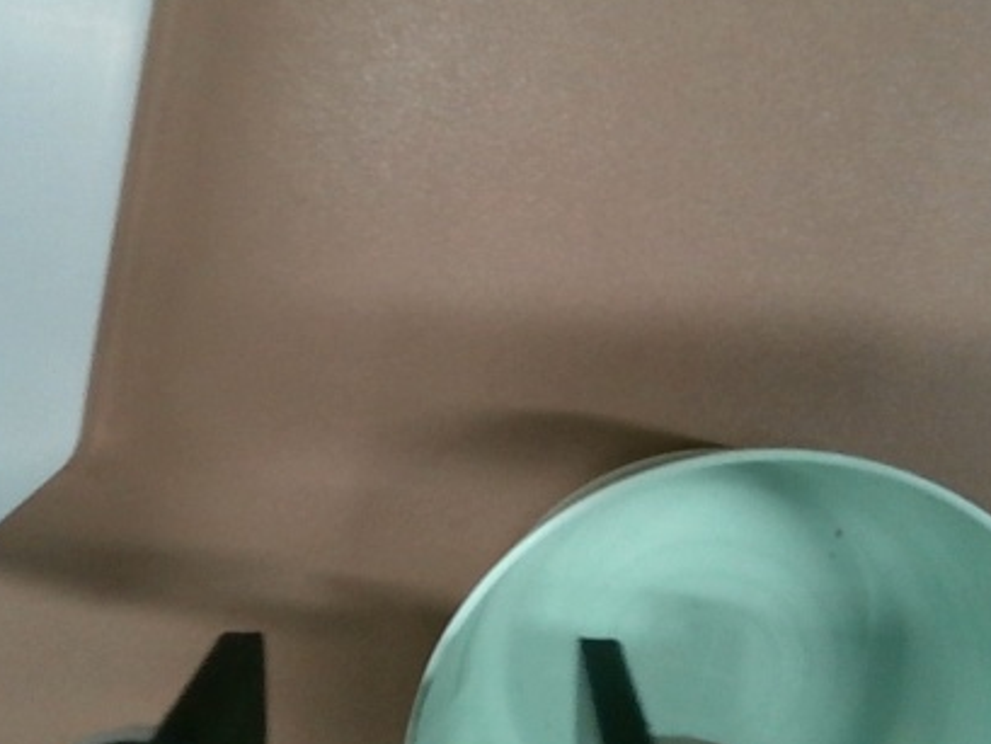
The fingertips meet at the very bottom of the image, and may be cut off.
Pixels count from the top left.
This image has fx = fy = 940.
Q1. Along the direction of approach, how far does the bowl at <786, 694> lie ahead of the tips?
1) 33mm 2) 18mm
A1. 1) 33mm

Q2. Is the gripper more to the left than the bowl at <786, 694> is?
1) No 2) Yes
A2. 2) Yes

